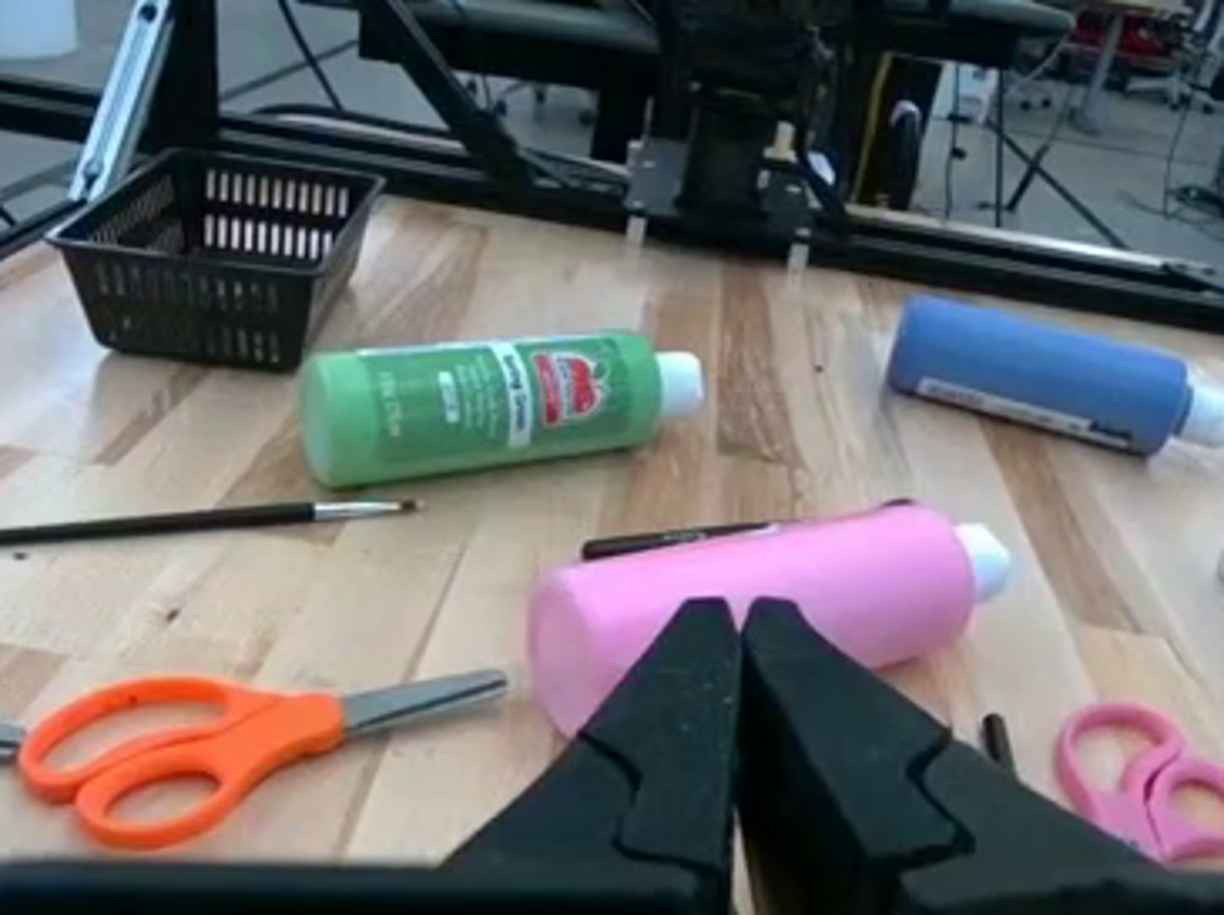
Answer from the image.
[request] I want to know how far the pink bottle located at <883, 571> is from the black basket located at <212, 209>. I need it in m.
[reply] 0.417
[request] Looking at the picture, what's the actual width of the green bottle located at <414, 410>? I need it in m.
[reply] 0.046
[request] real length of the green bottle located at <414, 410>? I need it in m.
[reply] 0.165
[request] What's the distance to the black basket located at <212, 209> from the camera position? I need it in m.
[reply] 0.573
